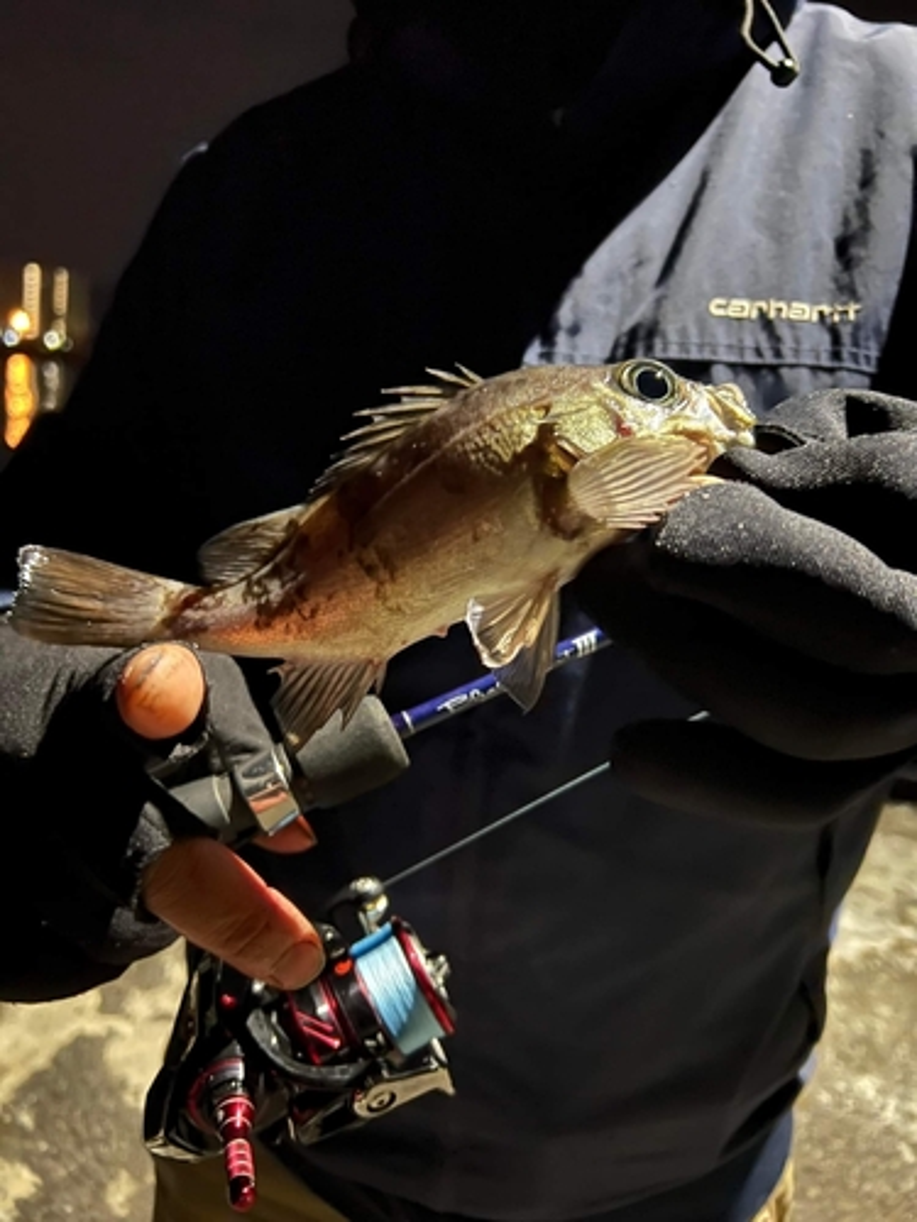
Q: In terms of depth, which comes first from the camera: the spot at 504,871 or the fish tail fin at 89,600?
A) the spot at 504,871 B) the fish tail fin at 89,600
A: B
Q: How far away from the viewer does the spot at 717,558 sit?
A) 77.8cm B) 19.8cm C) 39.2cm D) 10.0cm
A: C
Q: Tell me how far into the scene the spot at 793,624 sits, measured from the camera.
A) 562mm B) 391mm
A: B
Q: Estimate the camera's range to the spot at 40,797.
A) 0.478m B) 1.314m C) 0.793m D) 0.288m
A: A
